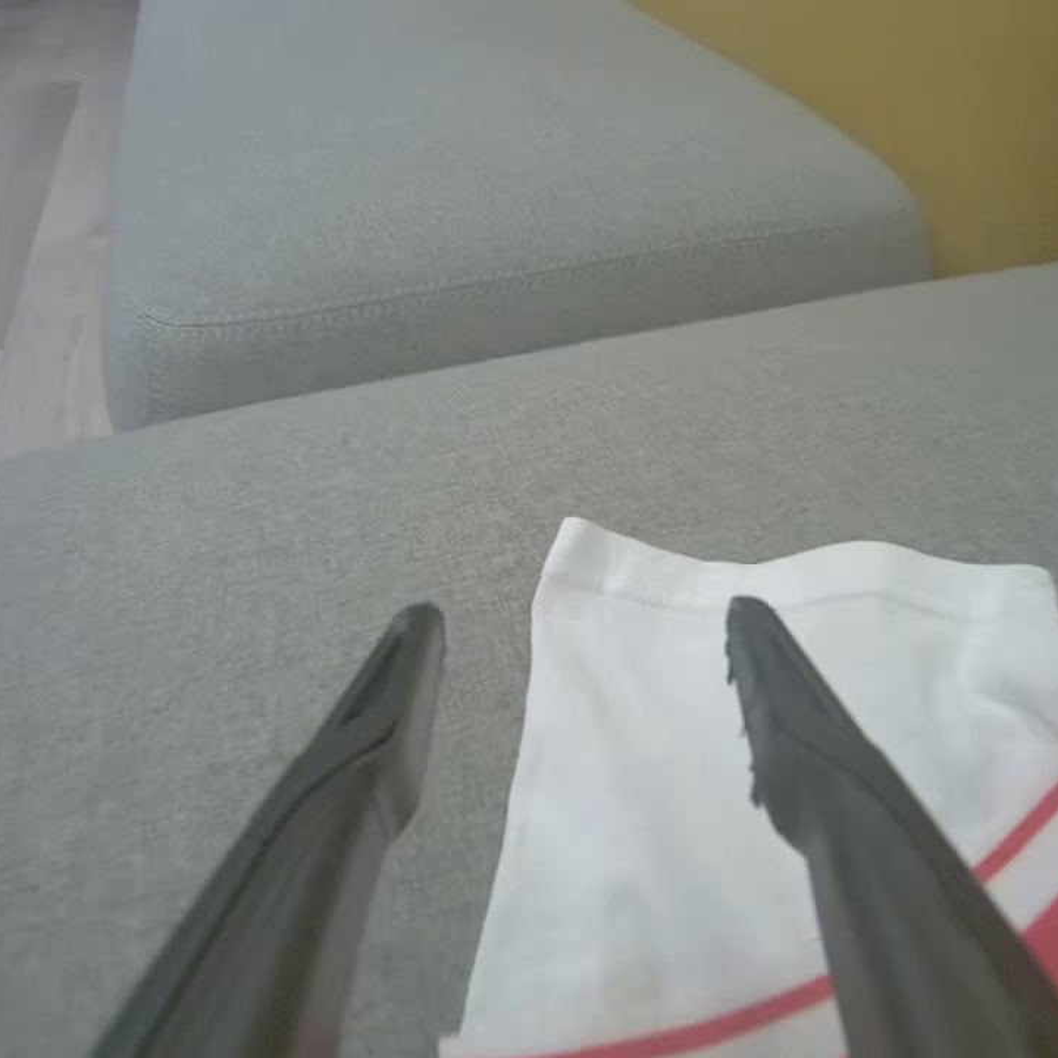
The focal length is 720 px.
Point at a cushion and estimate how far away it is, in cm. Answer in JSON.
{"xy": [445, 181], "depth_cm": 43.6}
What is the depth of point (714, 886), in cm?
14.3
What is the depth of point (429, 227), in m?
0.42
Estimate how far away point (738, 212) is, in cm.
45.9
